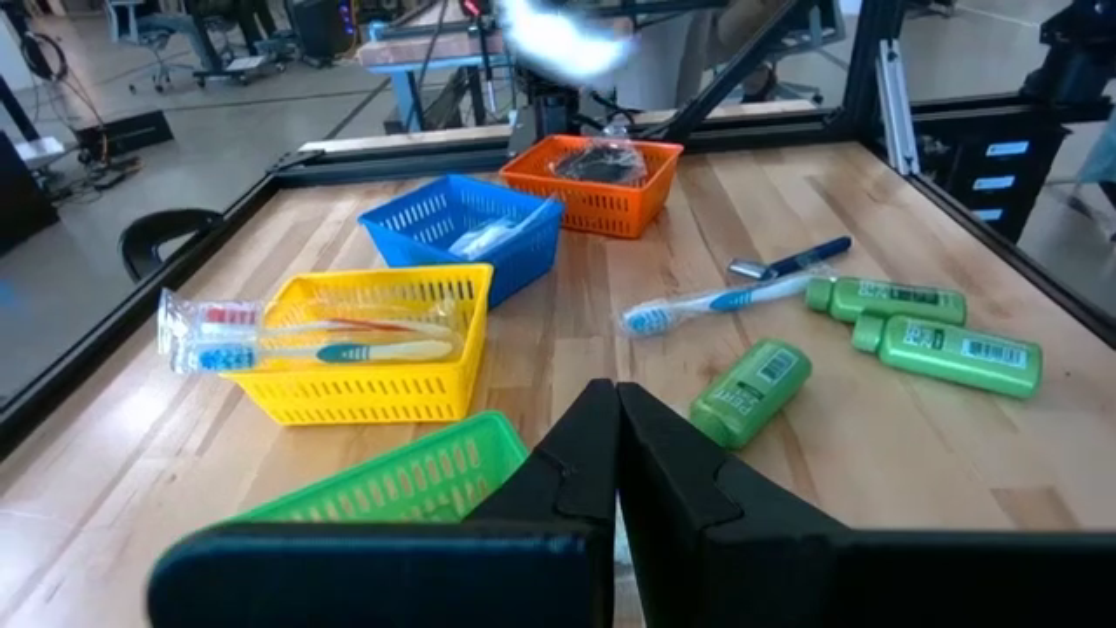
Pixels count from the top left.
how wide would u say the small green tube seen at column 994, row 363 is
0.033 metres.
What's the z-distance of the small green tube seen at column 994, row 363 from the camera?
0.329 metres.
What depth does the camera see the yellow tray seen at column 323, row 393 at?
0.346 metres.
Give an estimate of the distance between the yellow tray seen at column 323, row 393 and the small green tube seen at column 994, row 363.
0.402 metres.
